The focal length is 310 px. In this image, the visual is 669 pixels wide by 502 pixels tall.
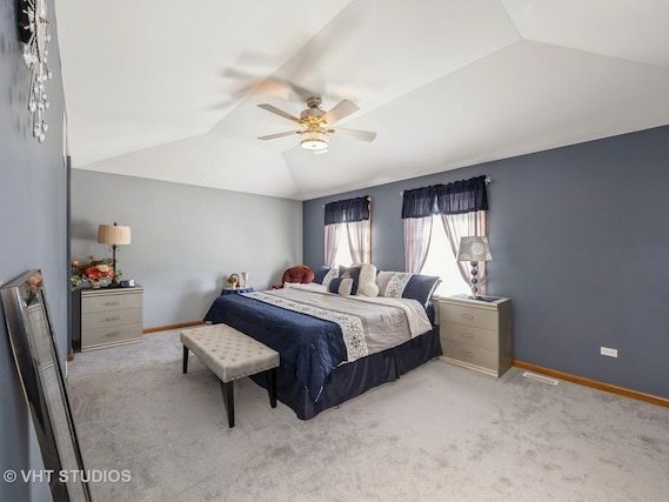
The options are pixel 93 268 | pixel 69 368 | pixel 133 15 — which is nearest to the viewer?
pixel 133 15

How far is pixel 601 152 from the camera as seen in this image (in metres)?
3.00

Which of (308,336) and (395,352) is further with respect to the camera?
(395,352)

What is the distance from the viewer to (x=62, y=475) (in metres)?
0.75

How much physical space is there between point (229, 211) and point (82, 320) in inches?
104

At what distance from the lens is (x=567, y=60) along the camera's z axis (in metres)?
2.33

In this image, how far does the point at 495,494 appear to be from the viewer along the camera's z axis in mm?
1756

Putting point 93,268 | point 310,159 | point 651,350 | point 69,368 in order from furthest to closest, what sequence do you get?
point 310,159
point 93,268
point 69,368
point 651,350

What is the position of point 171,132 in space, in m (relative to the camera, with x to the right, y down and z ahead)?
(-1.89, -1.37, 3.66)

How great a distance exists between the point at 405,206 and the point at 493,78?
2190 mm

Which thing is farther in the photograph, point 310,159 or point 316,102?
point 310,159

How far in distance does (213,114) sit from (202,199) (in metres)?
2.26

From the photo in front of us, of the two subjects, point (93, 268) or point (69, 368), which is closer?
point (69, 368)

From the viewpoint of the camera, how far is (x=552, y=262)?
3298 millimetres

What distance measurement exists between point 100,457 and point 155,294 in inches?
124

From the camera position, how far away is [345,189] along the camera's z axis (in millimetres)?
5681

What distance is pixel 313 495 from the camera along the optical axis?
1.77 meters

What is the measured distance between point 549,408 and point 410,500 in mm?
1690

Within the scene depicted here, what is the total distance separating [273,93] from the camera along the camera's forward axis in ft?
9.71

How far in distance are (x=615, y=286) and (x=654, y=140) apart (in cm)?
134

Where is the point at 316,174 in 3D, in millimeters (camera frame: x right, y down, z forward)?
(-303, -1326, 5447)

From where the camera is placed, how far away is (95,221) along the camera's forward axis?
14.5ft

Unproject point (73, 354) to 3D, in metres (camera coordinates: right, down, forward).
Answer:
(-3.14, 1.25, 3.84)
